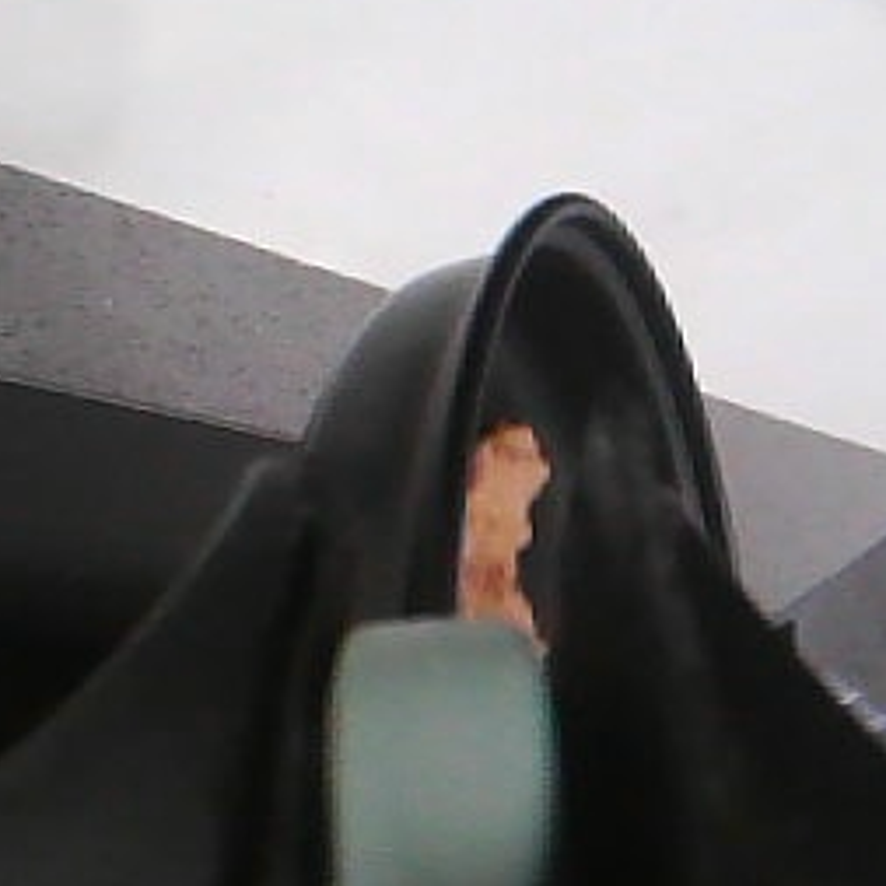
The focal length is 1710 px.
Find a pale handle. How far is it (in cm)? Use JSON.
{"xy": [443, 849], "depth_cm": 8.7}
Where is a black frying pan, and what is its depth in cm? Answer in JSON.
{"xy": [565, 390], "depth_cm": 24.5}
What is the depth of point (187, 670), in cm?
9.1
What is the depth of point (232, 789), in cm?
7.7
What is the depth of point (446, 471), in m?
0.148
